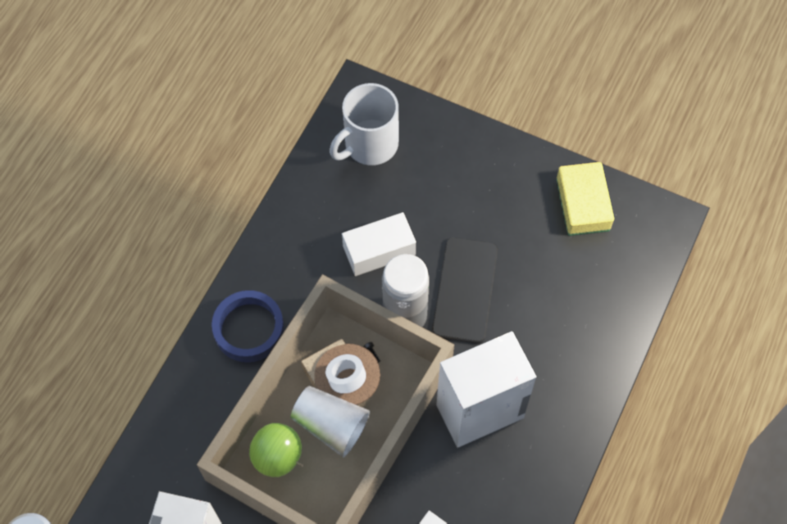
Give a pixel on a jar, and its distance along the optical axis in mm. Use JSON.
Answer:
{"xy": [406, 288], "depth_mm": 1573}

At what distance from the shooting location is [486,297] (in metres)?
1.714

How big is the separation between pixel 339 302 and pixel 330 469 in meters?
0.223

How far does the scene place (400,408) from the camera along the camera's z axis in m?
1.653

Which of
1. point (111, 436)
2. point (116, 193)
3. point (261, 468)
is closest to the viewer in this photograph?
point (261, 468)

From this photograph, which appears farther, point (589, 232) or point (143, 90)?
point (143, 90)

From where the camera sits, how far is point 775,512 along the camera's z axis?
6.206 feet

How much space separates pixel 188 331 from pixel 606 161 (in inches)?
52.30

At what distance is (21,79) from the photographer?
285.1cm

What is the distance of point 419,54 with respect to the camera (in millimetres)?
2874

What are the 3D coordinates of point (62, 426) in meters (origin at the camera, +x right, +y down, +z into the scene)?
(-0.666, 0.332, 2.503)

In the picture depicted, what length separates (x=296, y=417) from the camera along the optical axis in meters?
1.585

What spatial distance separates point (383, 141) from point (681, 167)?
1184 millimetres

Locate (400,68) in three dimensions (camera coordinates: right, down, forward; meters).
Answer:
(0.016, -0.445, 2.858)

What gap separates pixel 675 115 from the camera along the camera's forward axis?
280.2 centimetres

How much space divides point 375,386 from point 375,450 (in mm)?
84

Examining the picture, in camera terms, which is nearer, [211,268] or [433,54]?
[211,268]

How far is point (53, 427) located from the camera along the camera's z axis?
2.503 metres
